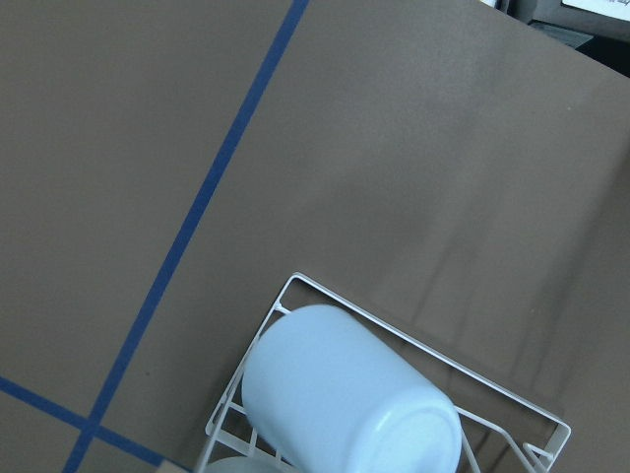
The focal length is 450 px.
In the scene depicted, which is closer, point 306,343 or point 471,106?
point 306,343

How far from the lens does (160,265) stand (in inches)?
12.96

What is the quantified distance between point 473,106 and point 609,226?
13.0 cm

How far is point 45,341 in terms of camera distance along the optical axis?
0.333 meters

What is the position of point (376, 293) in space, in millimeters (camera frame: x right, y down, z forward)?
(44, 42, 329)

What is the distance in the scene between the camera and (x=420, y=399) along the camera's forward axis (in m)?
0.176

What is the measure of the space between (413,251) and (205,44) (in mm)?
208

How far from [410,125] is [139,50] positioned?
0.652 ft

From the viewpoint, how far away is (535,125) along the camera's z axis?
1.056ft

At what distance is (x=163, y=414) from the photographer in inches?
13.21

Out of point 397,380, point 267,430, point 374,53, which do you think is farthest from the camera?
point 374,53

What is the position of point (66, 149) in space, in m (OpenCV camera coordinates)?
(-0.178, -0.061, 0.325)

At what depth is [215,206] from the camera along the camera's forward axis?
0.326 metres

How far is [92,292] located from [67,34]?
183mm

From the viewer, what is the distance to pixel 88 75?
0.321 meters

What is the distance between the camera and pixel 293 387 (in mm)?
193

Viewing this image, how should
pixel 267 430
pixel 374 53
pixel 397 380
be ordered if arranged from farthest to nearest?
pixel 374 53 → pixel 267 430 → pixel 397 380

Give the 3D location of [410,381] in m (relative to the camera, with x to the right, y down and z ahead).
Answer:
(0.038, 0.059, 0.183)

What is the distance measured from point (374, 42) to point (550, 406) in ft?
0.959

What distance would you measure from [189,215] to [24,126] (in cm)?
13.3

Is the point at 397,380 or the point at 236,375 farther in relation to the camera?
the point at 236,375

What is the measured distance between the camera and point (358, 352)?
199mm

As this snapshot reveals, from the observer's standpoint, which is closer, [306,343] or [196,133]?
[306,343]
